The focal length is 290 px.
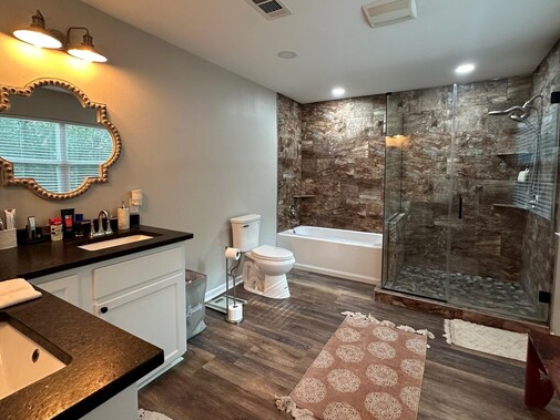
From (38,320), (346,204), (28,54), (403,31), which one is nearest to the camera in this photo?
(38,320)

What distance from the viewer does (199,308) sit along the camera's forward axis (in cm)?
247

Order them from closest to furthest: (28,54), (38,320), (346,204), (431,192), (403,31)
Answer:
(38,320) < (28,54) < (403,31) < (431,192) < (346,204)

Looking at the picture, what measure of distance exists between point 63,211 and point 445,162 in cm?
398

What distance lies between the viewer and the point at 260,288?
11.0 ft

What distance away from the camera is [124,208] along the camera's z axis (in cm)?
220

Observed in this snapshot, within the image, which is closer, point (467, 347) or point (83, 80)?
point (83, 80)

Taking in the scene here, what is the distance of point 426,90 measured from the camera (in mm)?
3626

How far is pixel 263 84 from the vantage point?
3.57 m

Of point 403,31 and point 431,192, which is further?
point 431,192

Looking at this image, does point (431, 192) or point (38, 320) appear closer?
point (38, 320)

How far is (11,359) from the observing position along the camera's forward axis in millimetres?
857

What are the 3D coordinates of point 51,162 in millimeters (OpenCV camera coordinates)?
(-1455, -310, 1847)

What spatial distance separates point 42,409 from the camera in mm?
554

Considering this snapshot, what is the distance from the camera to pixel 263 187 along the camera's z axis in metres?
3.86

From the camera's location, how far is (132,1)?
72.0 inches

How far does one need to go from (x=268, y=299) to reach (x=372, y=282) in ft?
4.33

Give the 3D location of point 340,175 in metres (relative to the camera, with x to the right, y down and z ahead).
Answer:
(0.96, -0.55, 4.50)

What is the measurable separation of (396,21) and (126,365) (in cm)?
247

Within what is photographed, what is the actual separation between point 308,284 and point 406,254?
1.36 metres

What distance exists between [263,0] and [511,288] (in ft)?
12.7

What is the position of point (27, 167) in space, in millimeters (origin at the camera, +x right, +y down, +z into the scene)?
(-1516, -259, 1742)

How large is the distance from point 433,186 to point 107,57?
3806 millimetres
